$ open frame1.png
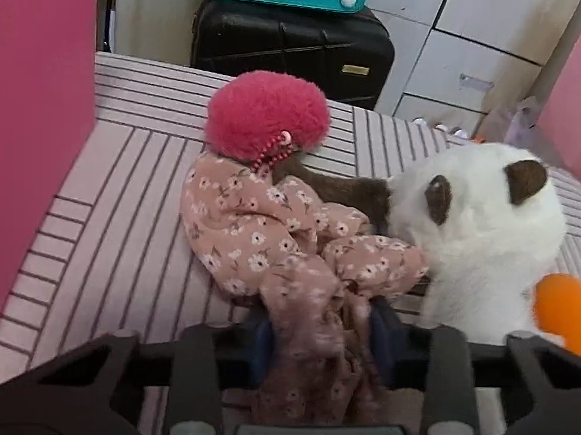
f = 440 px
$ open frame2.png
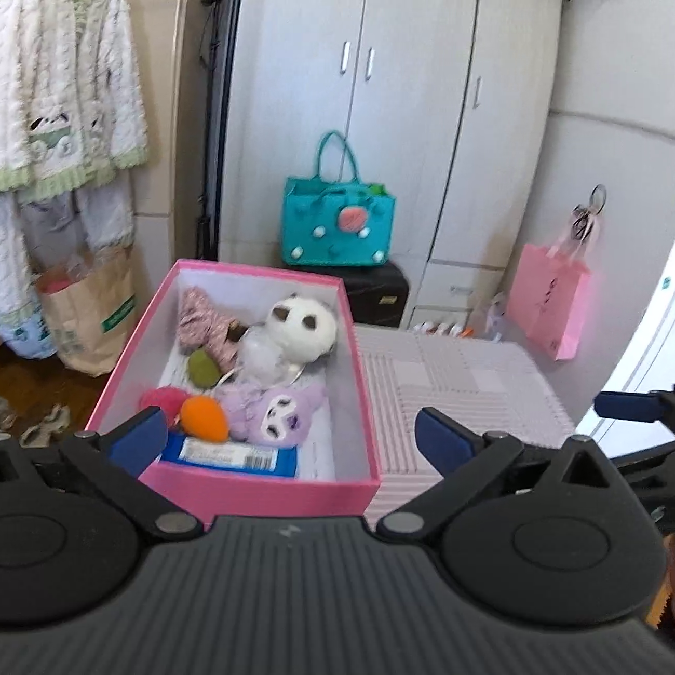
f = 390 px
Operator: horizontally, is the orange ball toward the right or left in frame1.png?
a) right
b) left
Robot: a
